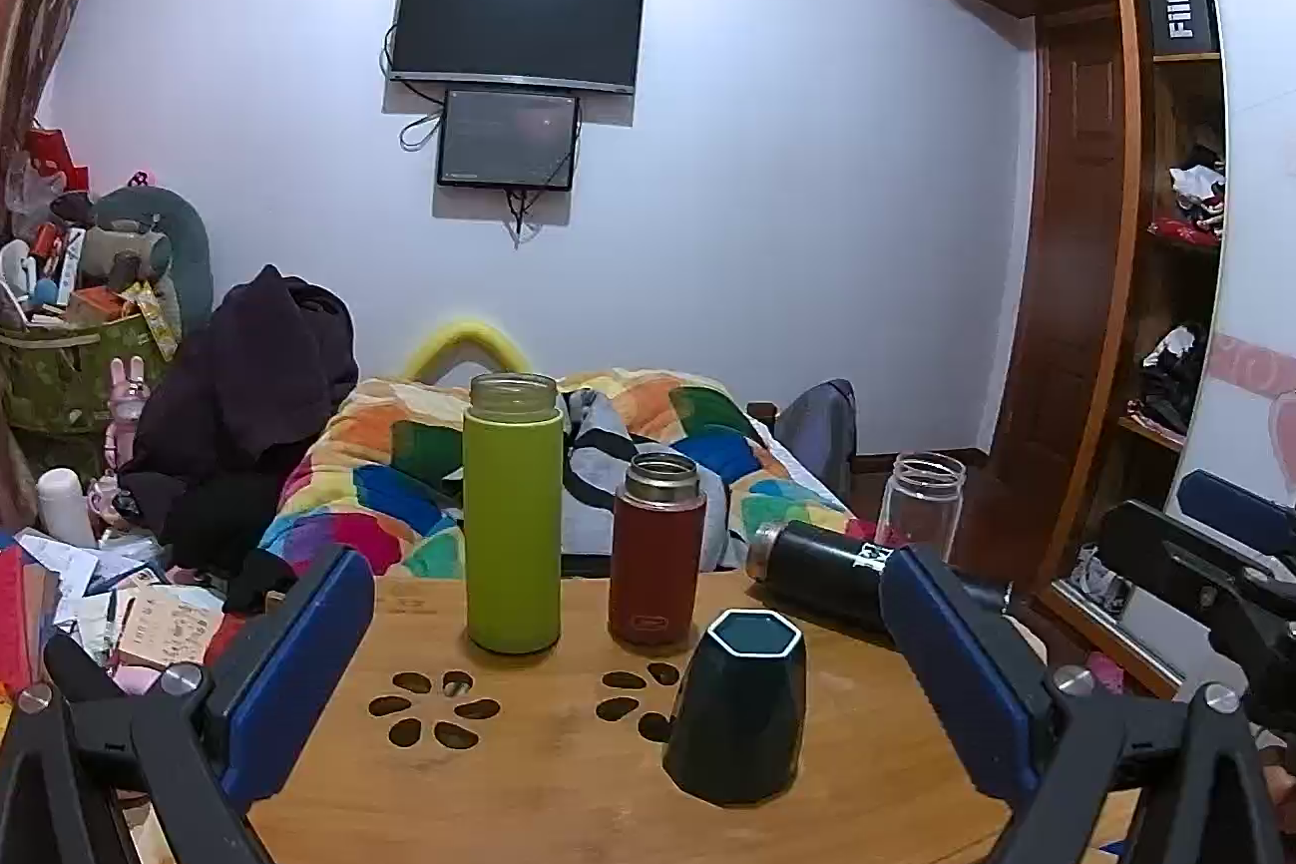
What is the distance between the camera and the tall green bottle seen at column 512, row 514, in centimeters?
35.6 cm from the camera.
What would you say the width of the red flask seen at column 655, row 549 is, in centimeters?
Something like 5.8 cm.
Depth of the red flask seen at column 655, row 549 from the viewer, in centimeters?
Depth: 38.0 cm.
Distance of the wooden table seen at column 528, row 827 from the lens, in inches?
About 9.1 in.
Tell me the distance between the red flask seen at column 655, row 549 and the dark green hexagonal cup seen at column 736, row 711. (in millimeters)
141 mm
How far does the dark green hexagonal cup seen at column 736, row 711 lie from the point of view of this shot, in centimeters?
I'd say 24.9 cm.
